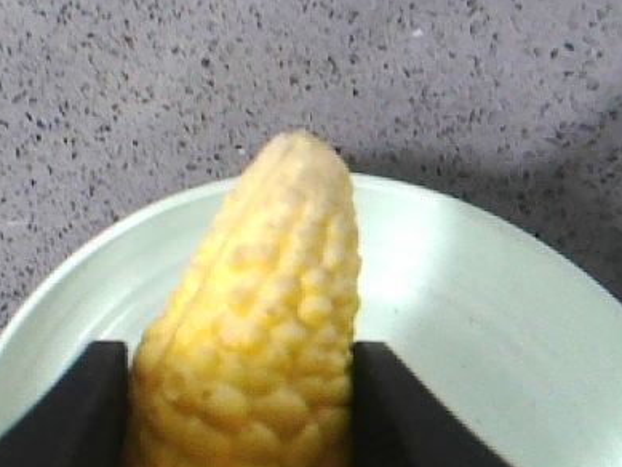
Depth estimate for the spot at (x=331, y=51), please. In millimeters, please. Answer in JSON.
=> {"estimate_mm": 226}
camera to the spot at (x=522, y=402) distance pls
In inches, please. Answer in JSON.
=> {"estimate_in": 8.0}
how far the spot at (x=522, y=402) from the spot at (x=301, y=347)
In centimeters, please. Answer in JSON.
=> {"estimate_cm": 11.1}
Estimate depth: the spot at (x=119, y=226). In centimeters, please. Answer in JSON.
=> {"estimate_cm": 20.7}
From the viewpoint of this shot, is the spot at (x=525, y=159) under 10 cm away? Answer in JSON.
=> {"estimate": false}
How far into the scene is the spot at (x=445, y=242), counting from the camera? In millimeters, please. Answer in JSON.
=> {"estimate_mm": 196}
